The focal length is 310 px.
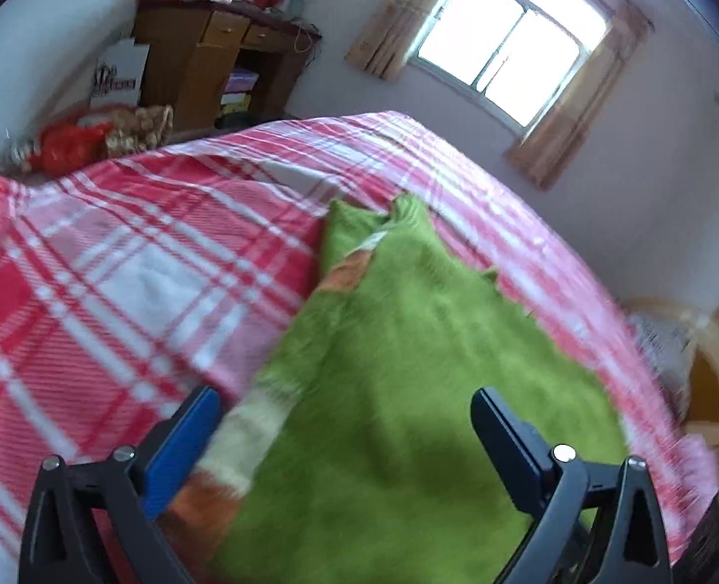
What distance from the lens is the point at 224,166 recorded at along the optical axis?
0.684 ft

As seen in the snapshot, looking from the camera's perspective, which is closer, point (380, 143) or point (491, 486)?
point (491, 486)

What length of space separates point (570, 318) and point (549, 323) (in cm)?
12.8

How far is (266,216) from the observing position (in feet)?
0.616

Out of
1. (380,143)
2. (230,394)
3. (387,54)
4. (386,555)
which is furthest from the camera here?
(387,54)

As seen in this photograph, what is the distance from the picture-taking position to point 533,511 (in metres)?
0.058

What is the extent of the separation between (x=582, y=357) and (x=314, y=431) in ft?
1.507

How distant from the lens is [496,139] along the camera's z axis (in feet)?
5.646

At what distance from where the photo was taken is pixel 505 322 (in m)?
0.270

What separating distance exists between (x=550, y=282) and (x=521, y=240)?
12.2 cm

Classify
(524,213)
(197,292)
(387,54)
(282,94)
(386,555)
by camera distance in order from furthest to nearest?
(282,94) > (387,54) > (524,213) > (197,292) > (386,555)

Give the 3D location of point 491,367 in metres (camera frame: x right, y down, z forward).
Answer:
(0.094, 0.052, 0.195)

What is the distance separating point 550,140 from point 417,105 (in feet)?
3.019

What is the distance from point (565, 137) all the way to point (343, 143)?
187.6 cm

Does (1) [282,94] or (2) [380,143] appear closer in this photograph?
(2) [380,143]

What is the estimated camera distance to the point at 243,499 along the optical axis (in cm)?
7.2

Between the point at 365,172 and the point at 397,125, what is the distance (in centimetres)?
60.5

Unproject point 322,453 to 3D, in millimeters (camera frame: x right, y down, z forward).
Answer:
(-12, 55, 92)

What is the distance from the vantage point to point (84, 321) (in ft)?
0.290

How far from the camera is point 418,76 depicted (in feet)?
5.320

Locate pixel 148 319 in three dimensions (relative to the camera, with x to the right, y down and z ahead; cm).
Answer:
(-9.0, 1.1, 10.7)

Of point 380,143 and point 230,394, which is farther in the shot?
point 380,143

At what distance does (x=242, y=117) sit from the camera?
1.614 m
